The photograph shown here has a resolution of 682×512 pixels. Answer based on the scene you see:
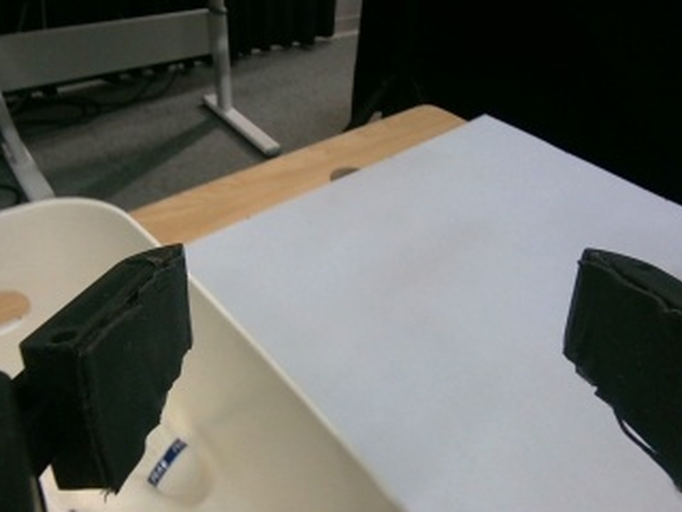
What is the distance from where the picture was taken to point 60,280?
22.4 centimetres

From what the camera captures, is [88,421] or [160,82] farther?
[160,82]

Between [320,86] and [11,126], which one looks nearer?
[11,126]

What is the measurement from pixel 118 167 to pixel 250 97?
0.712 m

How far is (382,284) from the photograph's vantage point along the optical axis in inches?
15.50

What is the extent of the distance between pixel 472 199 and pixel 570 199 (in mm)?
117

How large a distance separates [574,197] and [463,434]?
343 millimetres

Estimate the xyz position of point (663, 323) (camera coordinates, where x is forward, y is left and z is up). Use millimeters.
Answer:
(73, -51, -11)

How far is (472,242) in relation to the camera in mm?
448

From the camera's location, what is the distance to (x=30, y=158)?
148.9 centimetres

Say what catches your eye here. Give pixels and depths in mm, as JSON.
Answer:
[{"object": "bin", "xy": [45, 265], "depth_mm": 217}, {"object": "desk sheet", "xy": [440, 278], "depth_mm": 407}]

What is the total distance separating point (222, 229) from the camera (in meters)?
0.459

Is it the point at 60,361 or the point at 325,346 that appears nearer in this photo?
the point at 60,361

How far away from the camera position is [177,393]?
0.911 ft

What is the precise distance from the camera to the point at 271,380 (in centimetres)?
15.7

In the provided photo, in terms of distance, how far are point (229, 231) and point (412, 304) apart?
0.178 m

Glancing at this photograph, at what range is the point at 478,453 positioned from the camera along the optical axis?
0.291 m

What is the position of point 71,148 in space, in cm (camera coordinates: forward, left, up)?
(162.6, 95.7, 38.2)
